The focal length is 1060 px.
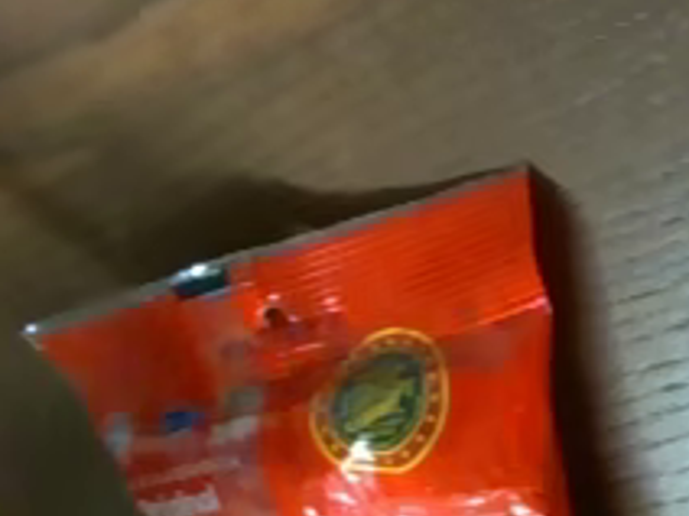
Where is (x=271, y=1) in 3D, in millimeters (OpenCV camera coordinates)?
(-13, -50, 210)

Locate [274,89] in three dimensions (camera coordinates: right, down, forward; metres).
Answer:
(-0.013, -0.034, 0.217)

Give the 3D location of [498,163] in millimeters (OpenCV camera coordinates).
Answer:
(29, -17, 194)

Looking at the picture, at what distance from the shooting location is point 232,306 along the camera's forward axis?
0.22 metres

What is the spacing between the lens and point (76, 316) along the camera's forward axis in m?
0.26

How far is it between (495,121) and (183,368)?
0.09 meters

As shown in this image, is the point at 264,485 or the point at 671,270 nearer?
the point at 671,270

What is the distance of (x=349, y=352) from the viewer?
204mm

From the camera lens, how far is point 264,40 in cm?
21.4

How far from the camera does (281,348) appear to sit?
21.4cm

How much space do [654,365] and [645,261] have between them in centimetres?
2.0

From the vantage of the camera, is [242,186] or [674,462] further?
[242,186]

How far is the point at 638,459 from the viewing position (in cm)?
19.6

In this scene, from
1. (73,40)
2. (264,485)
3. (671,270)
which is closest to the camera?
(671,270)

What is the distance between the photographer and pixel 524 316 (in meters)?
0.19

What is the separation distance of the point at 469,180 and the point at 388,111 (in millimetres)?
21

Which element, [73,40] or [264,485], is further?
[73,40]

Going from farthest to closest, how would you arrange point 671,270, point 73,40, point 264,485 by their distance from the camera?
1. point 73,40
2. point 264,485
3. point 671,270

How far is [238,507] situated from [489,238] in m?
0.07

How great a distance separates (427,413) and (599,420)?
3.5 cm

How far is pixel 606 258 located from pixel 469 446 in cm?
4.2

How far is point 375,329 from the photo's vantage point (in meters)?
0.20

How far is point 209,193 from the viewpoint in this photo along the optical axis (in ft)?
0.77
